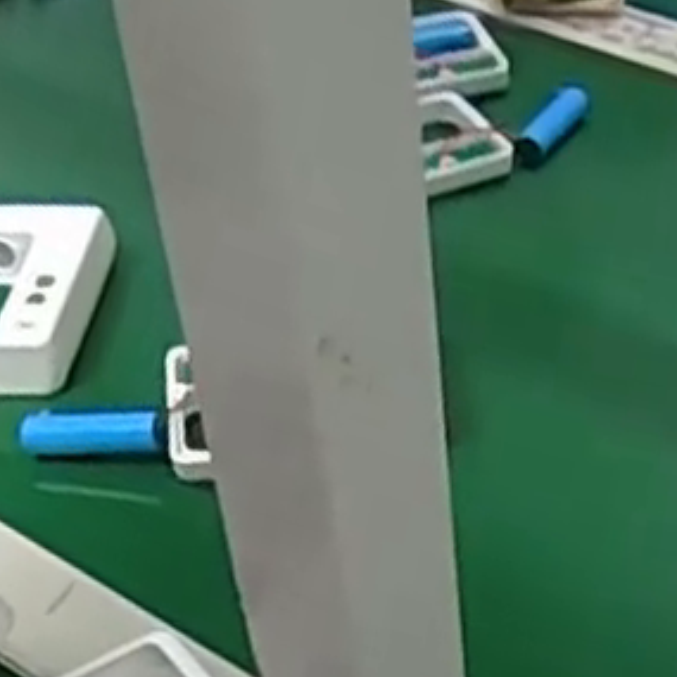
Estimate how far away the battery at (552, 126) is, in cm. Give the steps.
Edges: (586, 91), (519, 161)
Real size ≈ 4.4 cm
Apparent size = √((586 - 519)² + (161 - 91)²) = 97 px
Focal length ≈ 1600 px
Depth = focal length · real size / apparent size = 1600 · 4.4 / 97 = 72.6 cm
